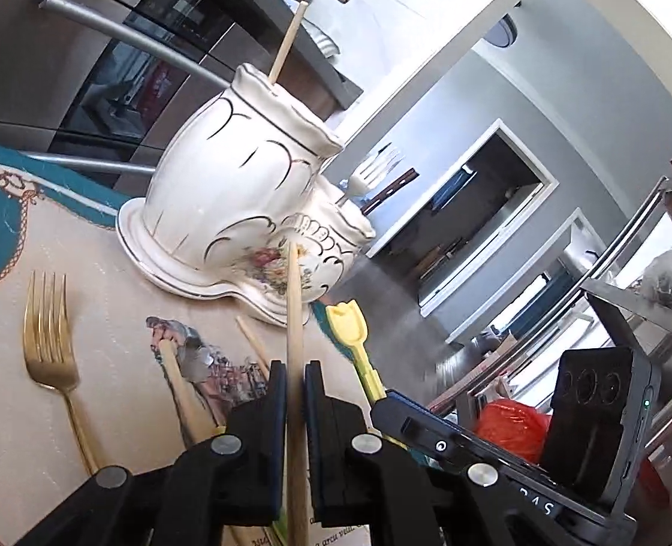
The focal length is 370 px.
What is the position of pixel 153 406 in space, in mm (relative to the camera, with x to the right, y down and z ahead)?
(-93, 69, 164)

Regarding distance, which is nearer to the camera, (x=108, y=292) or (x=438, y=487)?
(x=438, y=487)

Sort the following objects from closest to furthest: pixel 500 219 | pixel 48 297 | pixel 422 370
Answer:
pixel 48 297, pixel 422 370, pixel 500 219

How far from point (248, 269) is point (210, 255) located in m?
0.043

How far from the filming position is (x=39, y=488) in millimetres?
87

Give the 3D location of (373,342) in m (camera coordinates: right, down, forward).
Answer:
(0.233, 0.419, 2.211)

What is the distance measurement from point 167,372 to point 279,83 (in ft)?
2.531

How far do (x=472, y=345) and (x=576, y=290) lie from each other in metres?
4.289

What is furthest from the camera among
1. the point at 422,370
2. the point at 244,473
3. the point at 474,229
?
the point at 474,229

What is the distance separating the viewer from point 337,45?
1096 mm

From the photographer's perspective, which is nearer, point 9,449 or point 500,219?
point 9,449

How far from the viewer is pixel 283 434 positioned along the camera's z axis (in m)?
0.083

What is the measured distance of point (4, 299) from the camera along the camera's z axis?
0.126 meters

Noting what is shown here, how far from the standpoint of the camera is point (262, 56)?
655 millimetres

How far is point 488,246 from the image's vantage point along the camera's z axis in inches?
146.27

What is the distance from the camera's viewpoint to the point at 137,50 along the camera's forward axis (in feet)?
1.362

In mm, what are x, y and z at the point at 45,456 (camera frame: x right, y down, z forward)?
(-113, 73, 98)

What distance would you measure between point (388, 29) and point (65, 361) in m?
1.296

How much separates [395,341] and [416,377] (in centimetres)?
30.5

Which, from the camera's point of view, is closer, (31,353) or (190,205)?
(31,353)

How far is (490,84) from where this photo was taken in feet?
10.798

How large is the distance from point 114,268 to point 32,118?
0.371m

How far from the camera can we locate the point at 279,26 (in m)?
0.571
